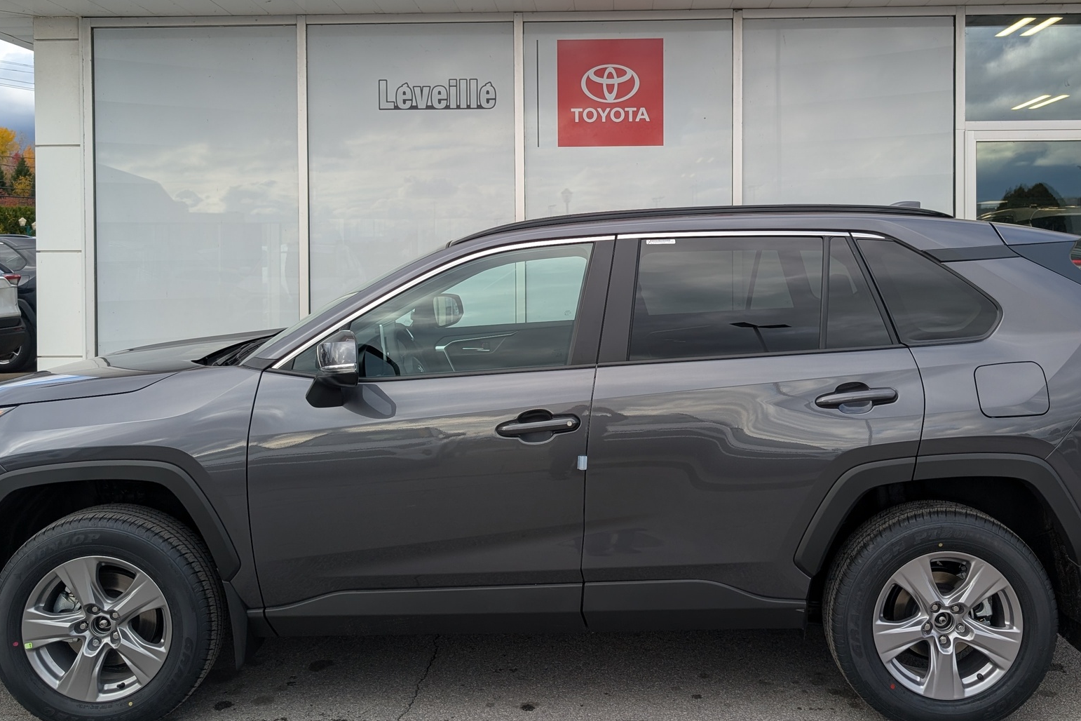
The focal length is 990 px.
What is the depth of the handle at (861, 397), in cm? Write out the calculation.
Edge pixels: (815, 399), (897, 396)
Actual span ≈ 25.9 cm
Apparent span = sqrt((897 - 815)^2 + (399 - 396)^2) = 82 px
Depth = focal length * actual span / apparent span = 990 * 25.9 / 82 = 312.7 cm
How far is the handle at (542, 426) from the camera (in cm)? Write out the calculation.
Edge pixels: (495, 430), (579, 421)
Actual span ≈ 26.9 cm
Apparent span = sqrt((579 - 495)^2 + (430 - 421)^2) = 84 px
Depth = focal length * actual span / apparent span = 990 * 26.9 / 84 = 317.0 cm
